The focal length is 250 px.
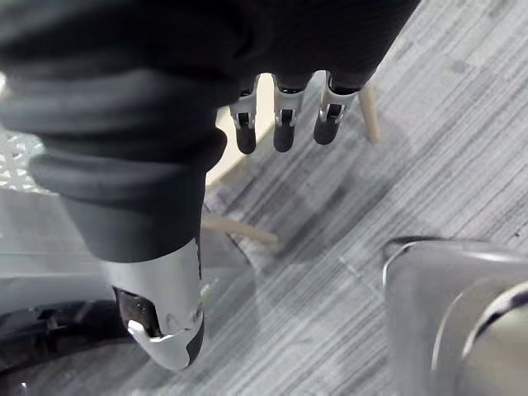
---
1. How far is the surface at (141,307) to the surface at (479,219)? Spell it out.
Sixty-one centimetres
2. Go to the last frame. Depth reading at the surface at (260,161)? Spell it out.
Seventy-four centimetres
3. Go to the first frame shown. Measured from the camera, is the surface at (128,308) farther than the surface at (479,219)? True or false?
False
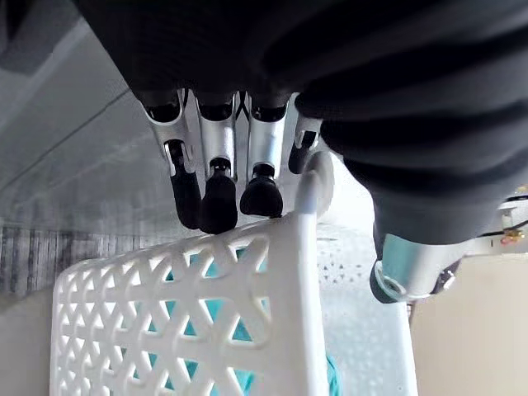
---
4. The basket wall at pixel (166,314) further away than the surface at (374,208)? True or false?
True
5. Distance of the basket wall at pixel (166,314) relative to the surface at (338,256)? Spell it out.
Twenty centimetres
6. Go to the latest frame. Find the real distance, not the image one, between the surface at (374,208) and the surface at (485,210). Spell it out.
Three centimetres
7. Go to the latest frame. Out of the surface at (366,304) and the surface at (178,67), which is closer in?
The surface at (178,67)
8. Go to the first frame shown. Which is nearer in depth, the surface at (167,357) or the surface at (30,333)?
The surface at (167,357)
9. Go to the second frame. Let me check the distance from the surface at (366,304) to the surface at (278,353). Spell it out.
Twenty centimetres
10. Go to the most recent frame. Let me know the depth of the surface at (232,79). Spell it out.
Seven centimetres
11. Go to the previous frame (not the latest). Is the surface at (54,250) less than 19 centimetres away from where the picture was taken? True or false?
False
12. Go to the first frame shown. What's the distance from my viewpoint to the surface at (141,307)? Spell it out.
Six centimetres
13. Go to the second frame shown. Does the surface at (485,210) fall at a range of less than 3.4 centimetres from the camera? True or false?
False
